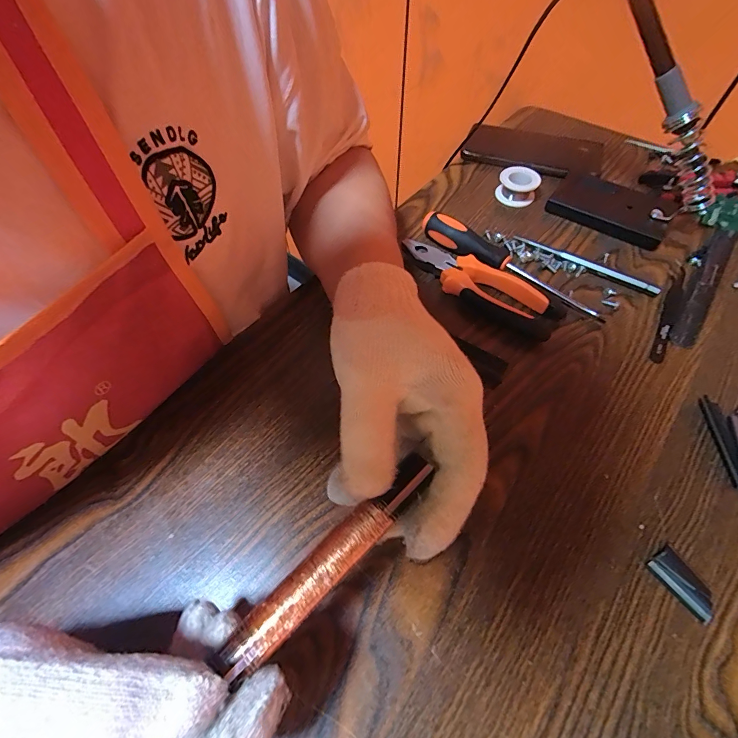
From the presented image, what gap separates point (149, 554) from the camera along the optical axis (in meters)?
0.243

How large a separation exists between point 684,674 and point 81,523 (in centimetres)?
37.3

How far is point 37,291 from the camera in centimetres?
18.4

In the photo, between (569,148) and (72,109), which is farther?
(569,148)

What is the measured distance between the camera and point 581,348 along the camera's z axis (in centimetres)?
31.8

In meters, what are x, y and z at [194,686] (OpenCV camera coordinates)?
(-0.062, 0.113, 0.133)

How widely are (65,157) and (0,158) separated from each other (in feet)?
0.073

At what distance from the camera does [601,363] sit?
1.023 ft

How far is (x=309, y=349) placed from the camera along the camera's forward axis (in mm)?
324

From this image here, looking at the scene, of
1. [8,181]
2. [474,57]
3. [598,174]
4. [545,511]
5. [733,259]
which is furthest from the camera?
[474,57]

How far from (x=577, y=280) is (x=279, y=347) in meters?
0.289

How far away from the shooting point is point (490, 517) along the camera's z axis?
25.2 cm

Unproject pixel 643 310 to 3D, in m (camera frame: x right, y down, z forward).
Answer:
(0.244, -0.052, 0.335)

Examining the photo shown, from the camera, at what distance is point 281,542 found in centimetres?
24.6

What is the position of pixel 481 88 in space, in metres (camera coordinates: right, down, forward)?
(0.167, -0.418, 0.561)

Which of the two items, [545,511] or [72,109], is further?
[545,511]

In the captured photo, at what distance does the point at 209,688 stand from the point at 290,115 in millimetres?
316

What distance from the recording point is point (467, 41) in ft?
1.768

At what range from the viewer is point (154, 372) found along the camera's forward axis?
254mm

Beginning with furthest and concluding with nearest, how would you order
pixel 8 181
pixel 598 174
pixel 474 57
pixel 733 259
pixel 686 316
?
1. pixel 474 57
2. pixel 598 174
3. pixel 733 259
4. pixel 686 316
5. pixel 8 181

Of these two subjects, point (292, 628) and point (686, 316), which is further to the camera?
point (686, 316)

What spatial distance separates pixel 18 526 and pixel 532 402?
374 millimetres

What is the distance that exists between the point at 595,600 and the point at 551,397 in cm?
13.6
